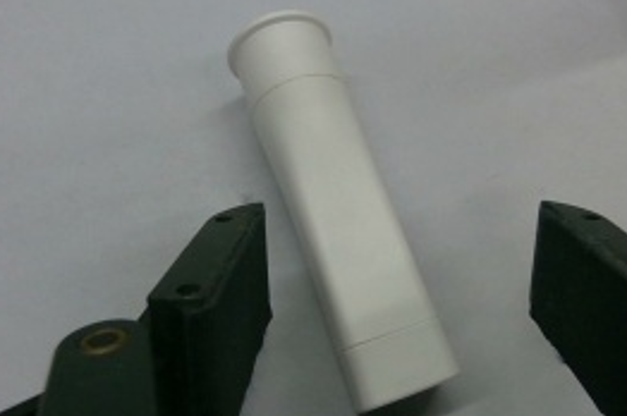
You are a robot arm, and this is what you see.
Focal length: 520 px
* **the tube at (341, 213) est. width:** 2.0 centimeters
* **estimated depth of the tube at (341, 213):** 10.7 centimeters
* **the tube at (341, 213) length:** 8.8 centimeters
